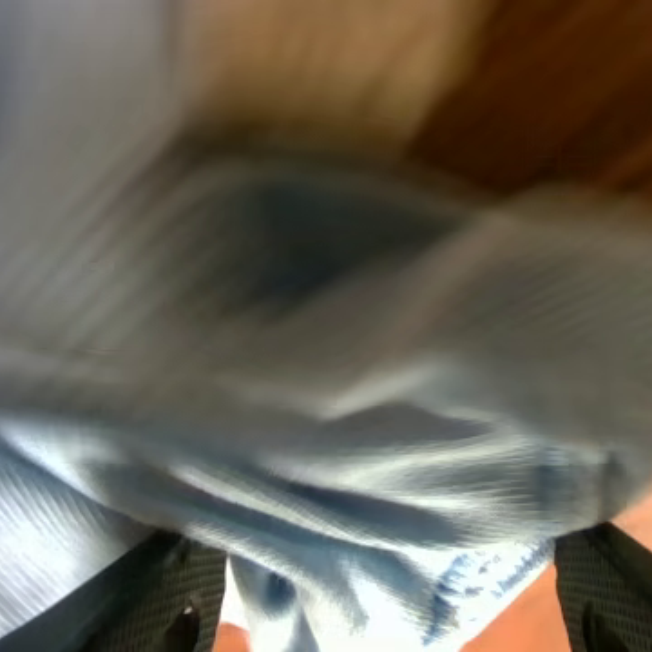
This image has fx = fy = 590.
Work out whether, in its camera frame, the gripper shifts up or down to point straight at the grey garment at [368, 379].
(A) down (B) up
(B) up
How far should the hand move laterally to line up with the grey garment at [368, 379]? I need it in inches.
left: 0.1 inches
